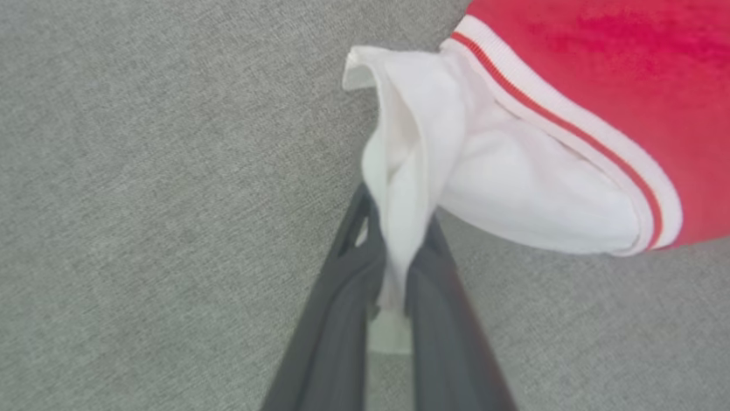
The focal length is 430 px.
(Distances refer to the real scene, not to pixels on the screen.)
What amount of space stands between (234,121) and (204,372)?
0.099 metres

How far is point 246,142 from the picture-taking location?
0.595 feet

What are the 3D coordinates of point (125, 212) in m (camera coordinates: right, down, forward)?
(-0.097, 0.003, 0.184)

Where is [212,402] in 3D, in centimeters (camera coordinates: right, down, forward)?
(-5.8, 7.5, 17.7)

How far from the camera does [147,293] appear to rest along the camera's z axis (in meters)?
0.181

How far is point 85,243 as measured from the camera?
7.24 inches

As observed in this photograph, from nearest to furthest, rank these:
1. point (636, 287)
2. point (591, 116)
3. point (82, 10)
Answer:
point (591, 116), point (636, 287), point (82, 10)

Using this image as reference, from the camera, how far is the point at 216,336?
178 millimetres

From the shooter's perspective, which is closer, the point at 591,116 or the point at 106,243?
the point at 591,116

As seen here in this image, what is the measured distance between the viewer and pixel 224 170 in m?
0.181

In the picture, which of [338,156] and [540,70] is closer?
[540,70]

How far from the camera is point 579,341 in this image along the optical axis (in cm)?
17.1

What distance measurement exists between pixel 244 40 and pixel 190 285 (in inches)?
4.11

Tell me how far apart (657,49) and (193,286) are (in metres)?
0.206

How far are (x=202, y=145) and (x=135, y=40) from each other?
5.9 cm

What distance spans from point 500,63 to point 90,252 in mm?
178

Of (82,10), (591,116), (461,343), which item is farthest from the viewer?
(82,10)

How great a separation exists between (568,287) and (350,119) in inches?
4.47

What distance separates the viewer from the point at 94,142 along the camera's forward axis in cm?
18.7

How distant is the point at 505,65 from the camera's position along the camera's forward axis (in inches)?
5.90

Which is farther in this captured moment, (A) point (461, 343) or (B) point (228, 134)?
(B) point (228, 134)

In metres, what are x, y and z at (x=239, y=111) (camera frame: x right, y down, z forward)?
(-0.052, -0.040, 0.183)

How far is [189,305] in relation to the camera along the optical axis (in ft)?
0.588
